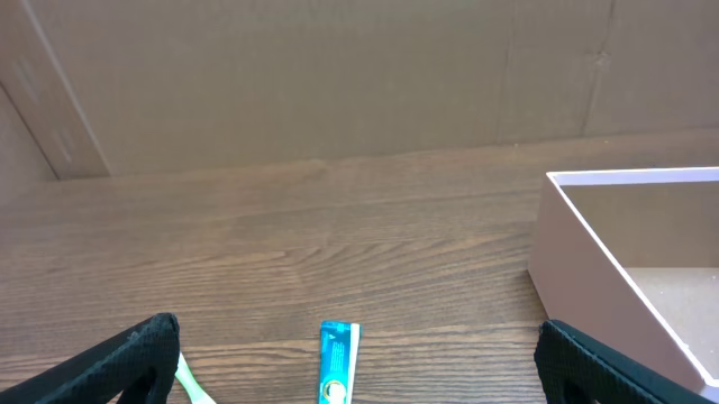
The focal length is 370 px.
* **camera-to-box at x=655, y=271 distance:** 13.0 inches.
* **the box left-right offset from the gripper axis:** Right by 10.6 inches.
